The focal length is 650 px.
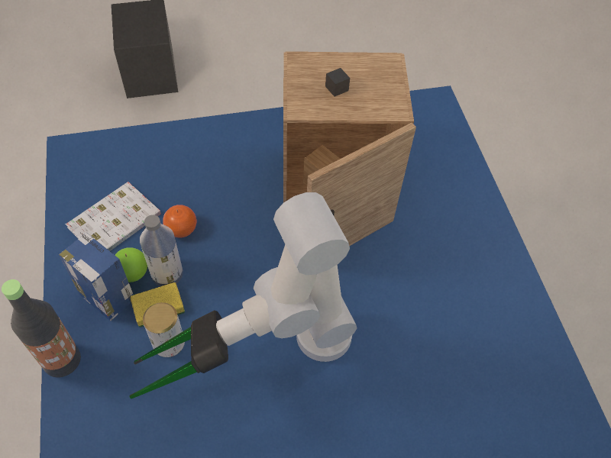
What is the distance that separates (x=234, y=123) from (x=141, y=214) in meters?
0.367

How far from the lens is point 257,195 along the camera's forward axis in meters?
1.578

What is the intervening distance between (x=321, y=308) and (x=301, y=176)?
0.505m

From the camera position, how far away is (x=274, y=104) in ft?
9.042

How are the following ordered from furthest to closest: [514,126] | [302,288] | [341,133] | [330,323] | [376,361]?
[514,126] → [341,133] → [376,361] → [330,323] → [302,288]

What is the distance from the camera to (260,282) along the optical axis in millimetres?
1145

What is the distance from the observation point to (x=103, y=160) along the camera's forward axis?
162.6 cm

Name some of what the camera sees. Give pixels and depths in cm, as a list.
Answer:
- sponge [156,296]: 138.3 cm
- can [163,327]: 124.2 cm
- cube [337,82]: 129.1 cm
- bottle [41,331]: 115.6 cm

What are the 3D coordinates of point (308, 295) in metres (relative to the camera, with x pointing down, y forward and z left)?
(0.112, 1.107, -0.005)

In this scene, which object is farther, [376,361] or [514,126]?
[514,126]

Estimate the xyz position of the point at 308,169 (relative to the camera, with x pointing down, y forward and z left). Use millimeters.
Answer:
(-139, 1532, -8)

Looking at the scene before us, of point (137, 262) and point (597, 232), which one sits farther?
point (597, 232)

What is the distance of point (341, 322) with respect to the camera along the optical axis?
4.062ft

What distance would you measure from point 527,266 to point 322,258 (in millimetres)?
686

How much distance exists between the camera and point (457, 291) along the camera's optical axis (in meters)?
1.443

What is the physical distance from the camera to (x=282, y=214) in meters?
1.007

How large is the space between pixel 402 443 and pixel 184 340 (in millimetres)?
461

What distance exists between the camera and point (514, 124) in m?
2.733
